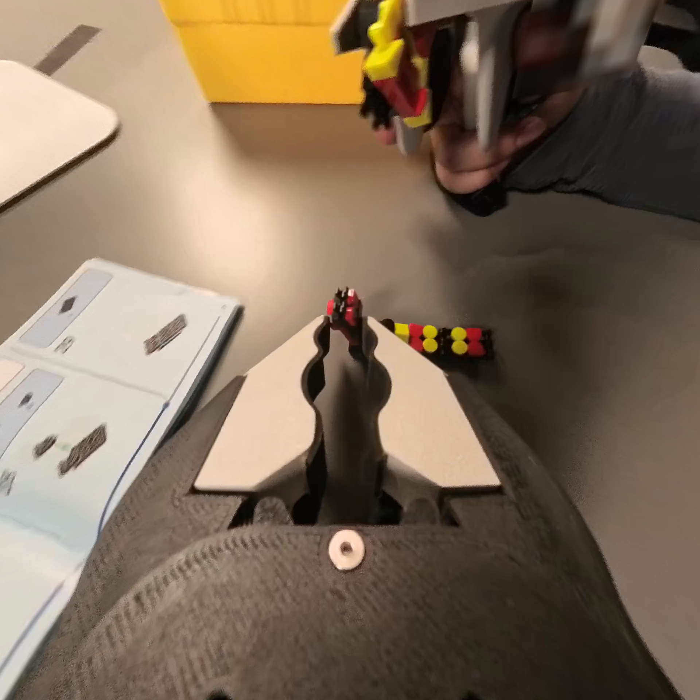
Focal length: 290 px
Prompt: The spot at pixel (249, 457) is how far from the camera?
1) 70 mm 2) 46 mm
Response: 1

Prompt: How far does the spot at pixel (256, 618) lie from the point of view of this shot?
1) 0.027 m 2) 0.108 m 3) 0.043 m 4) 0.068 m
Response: 3

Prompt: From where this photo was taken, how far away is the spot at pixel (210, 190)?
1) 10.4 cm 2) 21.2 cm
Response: 2

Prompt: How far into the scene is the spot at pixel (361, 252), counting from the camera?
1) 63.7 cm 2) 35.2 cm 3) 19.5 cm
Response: 3

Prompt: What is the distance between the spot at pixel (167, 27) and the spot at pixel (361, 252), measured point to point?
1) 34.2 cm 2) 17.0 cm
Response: 1

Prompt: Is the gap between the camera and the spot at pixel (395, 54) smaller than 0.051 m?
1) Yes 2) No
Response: 2

